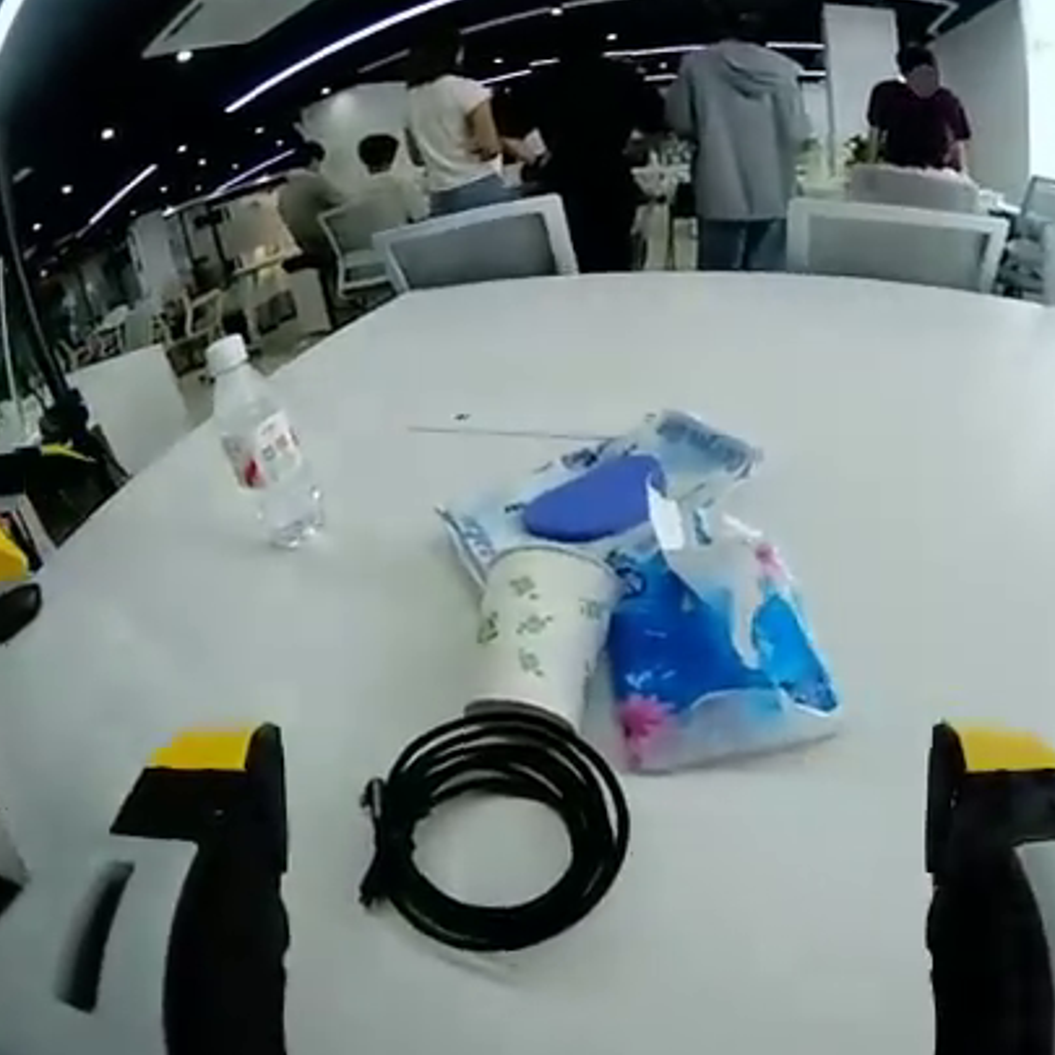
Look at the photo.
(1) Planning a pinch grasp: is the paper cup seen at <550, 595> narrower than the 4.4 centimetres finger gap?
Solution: no
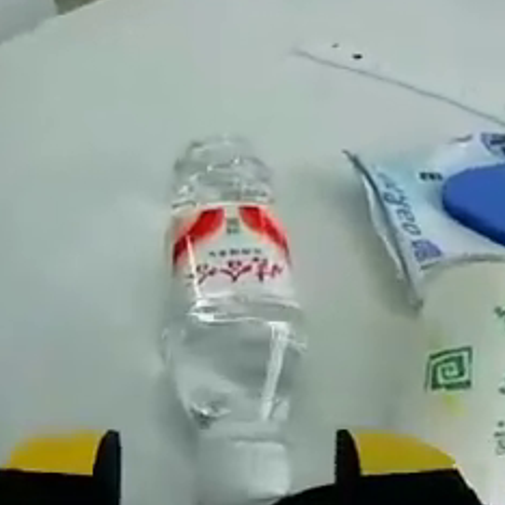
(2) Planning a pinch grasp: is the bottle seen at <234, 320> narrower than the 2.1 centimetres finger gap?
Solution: no
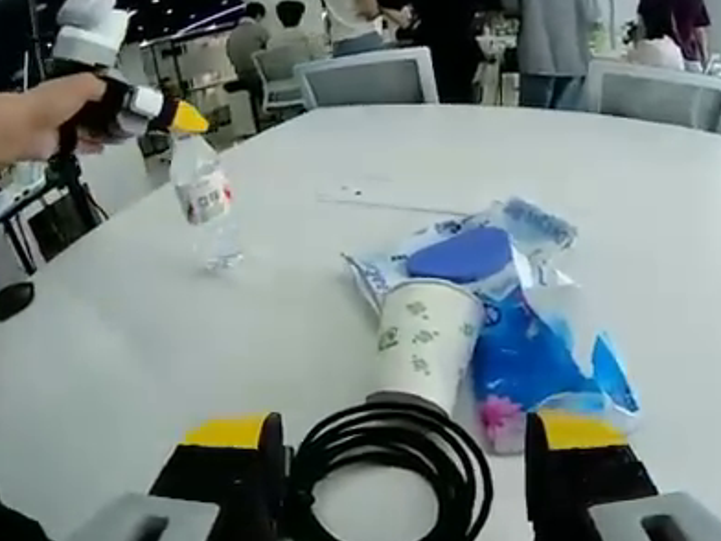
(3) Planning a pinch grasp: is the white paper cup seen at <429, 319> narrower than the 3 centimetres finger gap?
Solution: no
